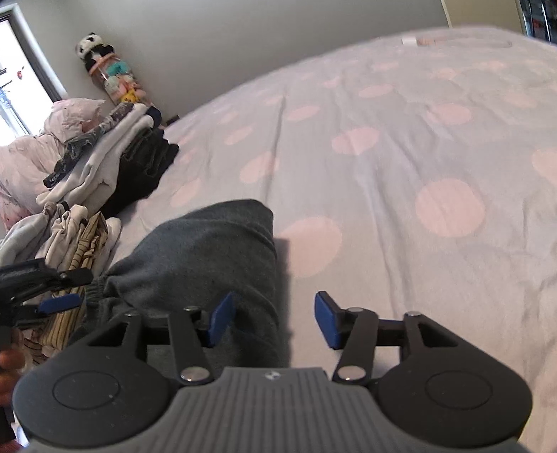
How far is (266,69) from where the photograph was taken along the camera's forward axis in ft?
5.413

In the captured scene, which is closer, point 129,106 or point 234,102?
point 129,106

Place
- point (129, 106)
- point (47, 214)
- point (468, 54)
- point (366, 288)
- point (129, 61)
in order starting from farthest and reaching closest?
point (129, 61)
point (129, 106)
point (468, 54)
point (47, 214)
point (366, 288)

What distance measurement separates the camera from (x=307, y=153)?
1.204ft

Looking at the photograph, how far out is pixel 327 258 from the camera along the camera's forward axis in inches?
8.92

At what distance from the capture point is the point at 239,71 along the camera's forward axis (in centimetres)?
167.7

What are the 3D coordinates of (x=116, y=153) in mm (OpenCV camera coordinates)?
(-351, -160, 485)

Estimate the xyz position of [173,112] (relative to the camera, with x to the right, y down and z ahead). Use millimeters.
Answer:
(-869, -956, 1944)

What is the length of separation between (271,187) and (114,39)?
2249 mm

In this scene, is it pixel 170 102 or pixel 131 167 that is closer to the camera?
pixel 131 167

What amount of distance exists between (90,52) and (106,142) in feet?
6.062

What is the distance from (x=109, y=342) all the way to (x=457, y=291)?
199mm

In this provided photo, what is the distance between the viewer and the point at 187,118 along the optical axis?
1.061 m

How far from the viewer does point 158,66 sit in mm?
1652

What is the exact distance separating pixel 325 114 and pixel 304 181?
7.51 inches

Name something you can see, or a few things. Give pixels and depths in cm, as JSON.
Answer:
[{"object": "dark grey garment", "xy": [207, 250], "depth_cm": 16.8}, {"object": "grey wall", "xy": [225, 36], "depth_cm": 149.4}, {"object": "black-and-white toy panda", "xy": [91, 45], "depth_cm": 131.5}]

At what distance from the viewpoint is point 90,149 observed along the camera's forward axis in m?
0.428

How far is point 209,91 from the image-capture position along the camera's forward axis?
1.804 m
